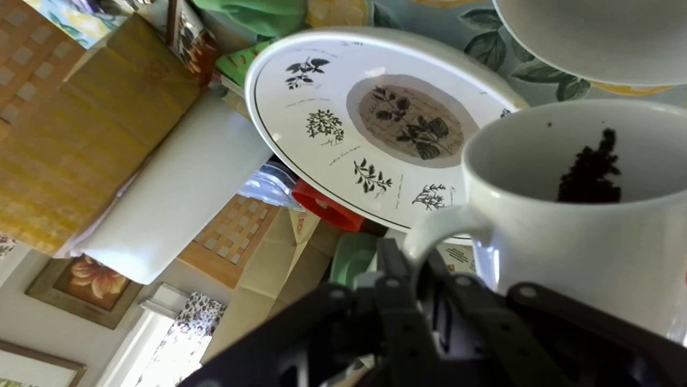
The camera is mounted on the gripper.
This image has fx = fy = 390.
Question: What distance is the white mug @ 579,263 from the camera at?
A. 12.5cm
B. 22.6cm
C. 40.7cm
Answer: A.

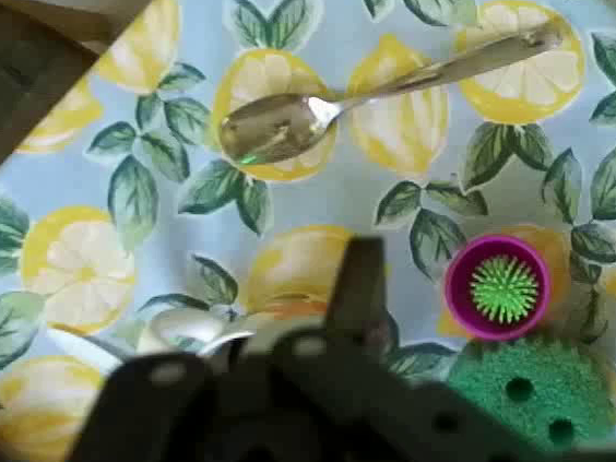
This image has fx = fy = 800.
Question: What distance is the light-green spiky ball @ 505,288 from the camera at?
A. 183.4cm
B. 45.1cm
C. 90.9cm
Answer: B.

